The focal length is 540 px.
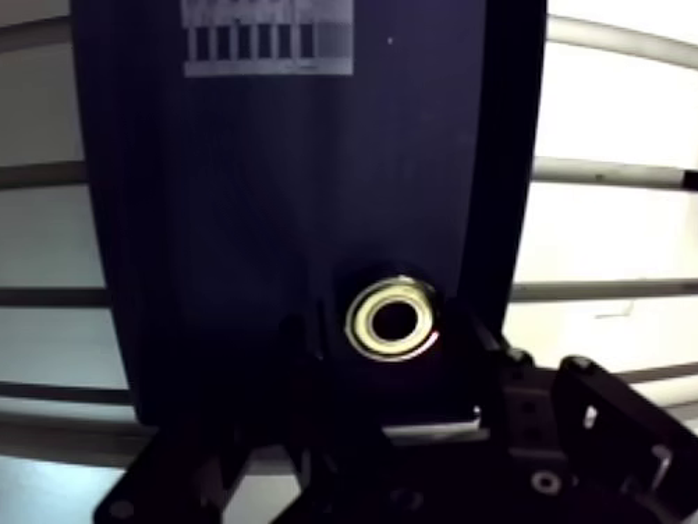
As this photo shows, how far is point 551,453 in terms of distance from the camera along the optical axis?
3.65 inches

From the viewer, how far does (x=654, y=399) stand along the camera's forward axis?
0.799 feet

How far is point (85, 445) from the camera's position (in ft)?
0.697

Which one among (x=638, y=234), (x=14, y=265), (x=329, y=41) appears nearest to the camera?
(x=329, y=41)

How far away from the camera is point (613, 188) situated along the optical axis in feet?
0.610

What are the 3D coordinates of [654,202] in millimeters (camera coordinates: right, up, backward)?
(124, 24, -190)

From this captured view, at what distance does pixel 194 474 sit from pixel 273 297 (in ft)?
0.310

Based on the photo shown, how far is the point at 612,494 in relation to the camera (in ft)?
0.299

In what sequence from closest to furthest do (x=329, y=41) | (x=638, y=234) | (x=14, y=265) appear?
(x=329, y=41) < (x=14, y=265) < (x=638, y=234)

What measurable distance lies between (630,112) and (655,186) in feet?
0.120

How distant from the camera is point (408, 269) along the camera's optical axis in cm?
18.4

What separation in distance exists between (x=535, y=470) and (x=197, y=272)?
0.129 metres

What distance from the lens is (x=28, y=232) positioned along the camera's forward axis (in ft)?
0.558

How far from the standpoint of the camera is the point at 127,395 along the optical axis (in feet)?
0.687

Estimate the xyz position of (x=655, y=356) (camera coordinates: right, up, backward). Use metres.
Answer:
(0.151, -0.045, -0.228)

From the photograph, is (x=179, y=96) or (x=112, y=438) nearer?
(x=179, y=96)

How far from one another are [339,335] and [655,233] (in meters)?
0.137

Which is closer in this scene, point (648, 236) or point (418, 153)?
point (418, 153)

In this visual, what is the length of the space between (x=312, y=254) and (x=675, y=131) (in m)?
0.149

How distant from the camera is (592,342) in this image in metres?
0.218

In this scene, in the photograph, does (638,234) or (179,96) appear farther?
(638,234)

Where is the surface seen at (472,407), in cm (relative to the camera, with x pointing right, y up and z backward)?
(4.7, -5.4, -19.1)

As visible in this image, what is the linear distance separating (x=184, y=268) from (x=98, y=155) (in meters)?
0.053
